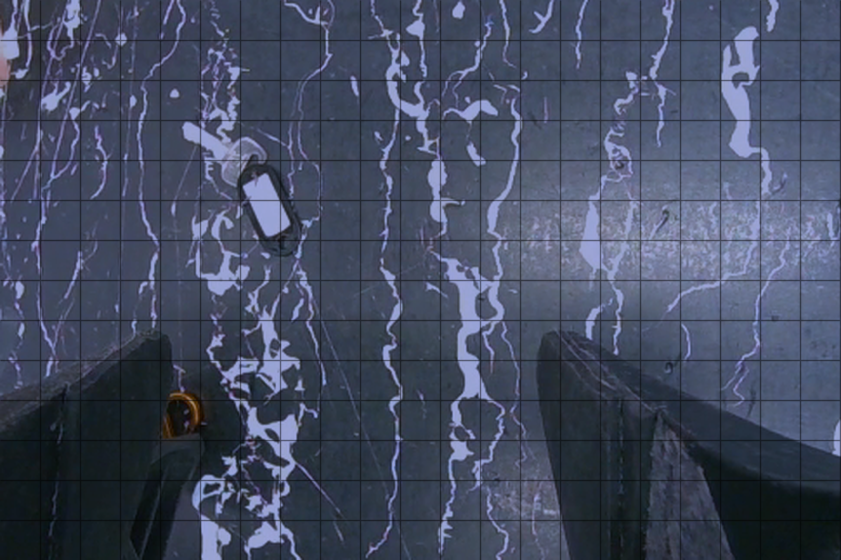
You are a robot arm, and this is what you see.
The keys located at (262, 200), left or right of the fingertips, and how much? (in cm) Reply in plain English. Roughly 5.2 centimetres to the left for the keys located at (262, 200).
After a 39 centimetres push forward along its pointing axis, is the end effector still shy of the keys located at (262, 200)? no
